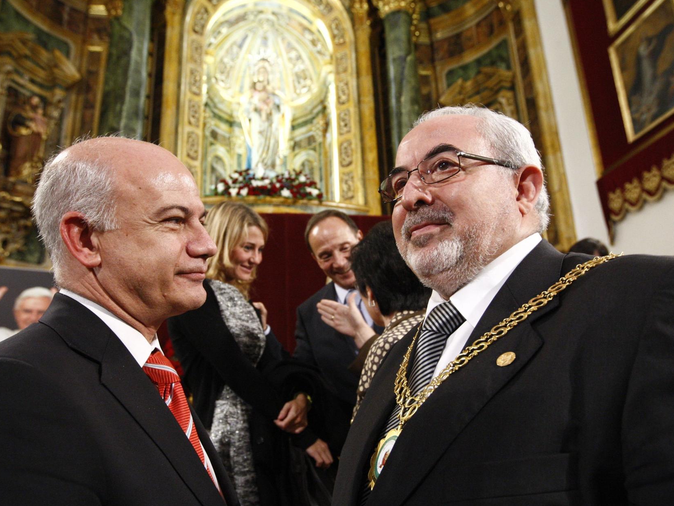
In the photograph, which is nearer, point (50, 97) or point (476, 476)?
point (476, 476)

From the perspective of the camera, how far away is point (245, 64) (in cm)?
1171

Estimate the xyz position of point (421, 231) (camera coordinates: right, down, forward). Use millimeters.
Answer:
(196, -50, 1327)

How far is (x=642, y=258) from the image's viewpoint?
97cm

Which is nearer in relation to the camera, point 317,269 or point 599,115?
point 317,269

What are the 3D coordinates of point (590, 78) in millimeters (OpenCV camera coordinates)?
(3188, -2200, 7276)

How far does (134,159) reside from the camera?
1214 mm

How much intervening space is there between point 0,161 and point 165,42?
3.76m

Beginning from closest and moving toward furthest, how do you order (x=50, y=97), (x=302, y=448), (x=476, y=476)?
(x=476, y=476), (x=302, y=448), (x=50, y=97)

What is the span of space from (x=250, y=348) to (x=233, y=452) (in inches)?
15.1

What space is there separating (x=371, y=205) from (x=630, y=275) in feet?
27.8

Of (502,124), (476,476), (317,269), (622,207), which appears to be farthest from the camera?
(622,207)

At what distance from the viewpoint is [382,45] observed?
35.8 ft

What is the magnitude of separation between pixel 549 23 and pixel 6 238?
26.2 ft

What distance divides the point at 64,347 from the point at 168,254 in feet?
0.93

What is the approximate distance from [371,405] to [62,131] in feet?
28.9

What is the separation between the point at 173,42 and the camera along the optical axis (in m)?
9.60

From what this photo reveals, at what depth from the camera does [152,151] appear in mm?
1253

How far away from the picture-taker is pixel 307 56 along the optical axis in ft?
38.2

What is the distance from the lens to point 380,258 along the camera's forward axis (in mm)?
1881

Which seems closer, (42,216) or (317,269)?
(42,216)

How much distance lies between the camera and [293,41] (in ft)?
38.0

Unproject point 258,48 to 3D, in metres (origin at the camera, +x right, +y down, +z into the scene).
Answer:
(-1.60, -4.15, 11.59)
